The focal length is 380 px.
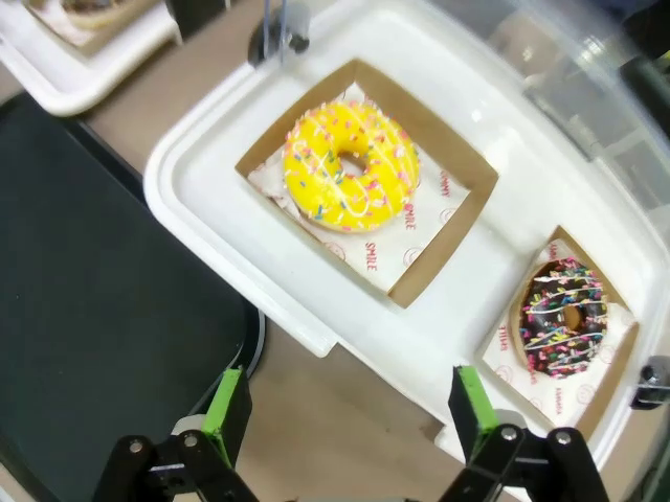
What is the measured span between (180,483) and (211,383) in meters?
0.165

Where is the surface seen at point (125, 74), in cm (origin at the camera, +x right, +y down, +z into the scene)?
(-18.5, -17.1, 28.2)

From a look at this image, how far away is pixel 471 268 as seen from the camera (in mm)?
256

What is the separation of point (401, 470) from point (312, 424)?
0.234 ft

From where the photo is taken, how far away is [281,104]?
272mm

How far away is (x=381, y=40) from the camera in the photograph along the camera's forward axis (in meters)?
0.286

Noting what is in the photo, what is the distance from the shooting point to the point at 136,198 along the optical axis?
27.0 cm

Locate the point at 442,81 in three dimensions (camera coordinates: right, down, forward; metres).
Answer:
(0.093, -0.149, 0.280)

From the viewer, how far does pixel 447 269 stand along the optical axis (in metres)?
0.256

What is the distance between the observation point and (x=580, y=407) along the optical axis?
9.26 inches

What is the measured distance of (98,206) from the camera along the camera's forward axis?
0.271 m

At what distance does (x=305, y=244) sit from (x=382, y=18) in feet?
0.716

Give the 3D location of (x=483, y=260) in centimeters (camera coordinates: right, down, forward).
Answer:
(10.9, -0.1, 25.7)

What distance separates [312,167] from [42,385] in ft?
0.940

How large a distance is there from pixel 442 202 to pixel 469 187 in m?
0.024

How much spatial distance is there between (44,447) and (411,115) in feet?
1.340

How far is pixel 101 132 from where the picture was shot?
0.904 feet

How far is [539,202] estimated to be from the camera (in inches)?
10.37
